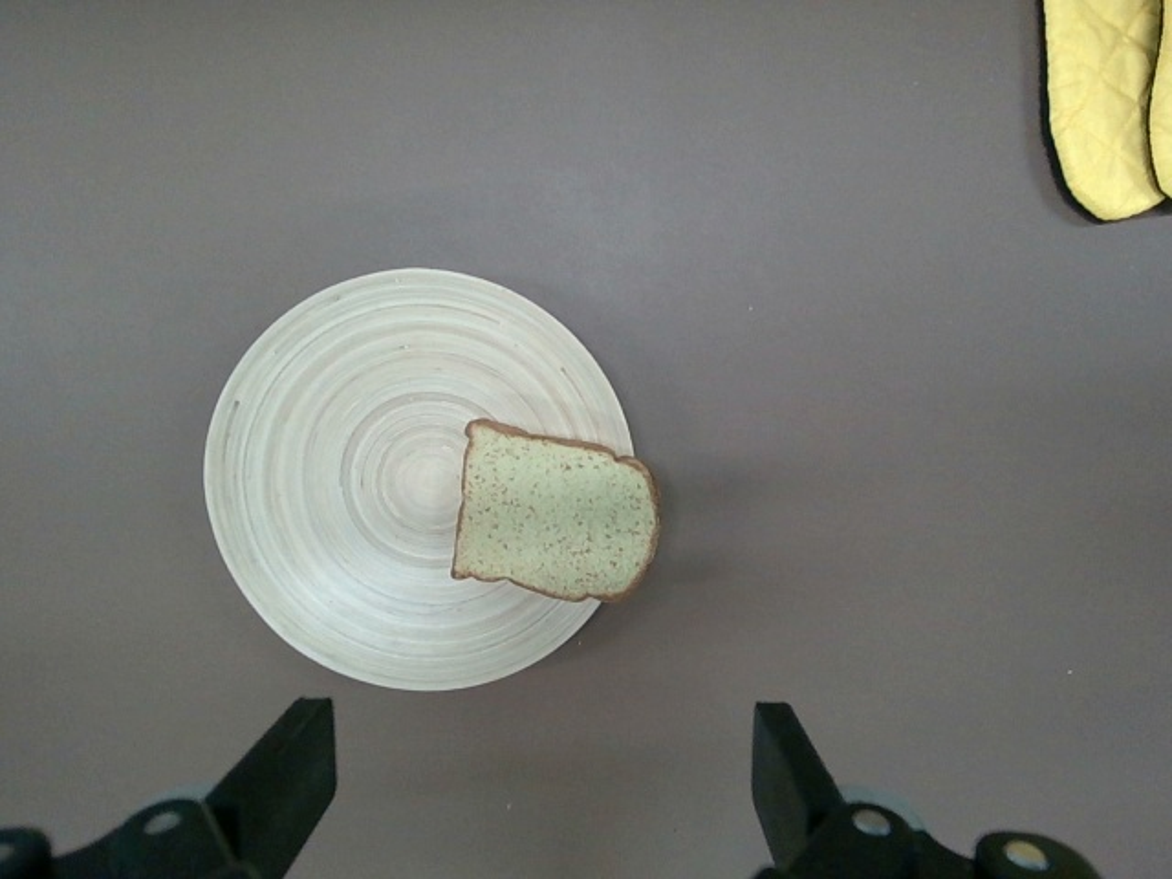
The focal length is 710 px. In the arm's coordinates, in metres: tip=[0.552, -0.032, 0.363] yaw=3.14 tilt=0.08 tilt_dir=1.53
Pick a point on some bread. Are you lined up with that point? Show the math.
Bread: pixel (559, 513)
Going straight down, the gripper lands at: (578, 460)
Error right in the picture ~ -0.014 m
Error up in the picture ~ -0.037 m
Picture right, in the arm's axes = (cos(yaw), sin(yaw)) = (cos(3.14), sin(3.14)) = (-1.000, 0.002)
Picture up, in the arm's axes = (-sin(yaw), cos(yaw)) = (-0.002, -1.000)
Move = error right * picture right + error up * picture up = -0.014 * (-1.000, 0.002) + (-0.037) * (-0.002, -1.000) = (0.014, 0.037) m
New position = tip + move = (0.552, -0.032) + (0.014, 0.037) = (0.566, 0.005) m
Length of the move = sqrt(0.014**2 + 0.037**2) = 0.040 m
Lined up (within 0.02 m)? 0.040 >= 0.02, so no
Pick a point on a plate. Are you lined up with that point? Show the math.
Plate: pixel (343, 411)
Going straight down, the gripper lands at: (578, 460)
Error right in the picture ~ -0.167 m
Error up in the picture ~ 0.034 m
Picture right, in the arm's axes = (cos(yaw), sin(yaw)) = (cos(3.14), sin(3.14)) = (-1.000, 0.002)
Picture up, in the arm's axes = (-sin(yaw), cos(yaw)) = (-0.002, -1.000)
Move = error right * picture right + error up * picture up = -0.167 * (-1.000, 0.002) + 0.034 * (-0.002, -1.000) = (0.167, -0.034) m
New position = tip + move = (0.552, -0.032) + (0.167, -0.034) = (0.719, -0.066) m
Length of the move = sqrt(0.167**2 + (-0.034)**2) = 0.170 m
Lined up (within 0.02 m)? 0.170 >= 0.02, so no
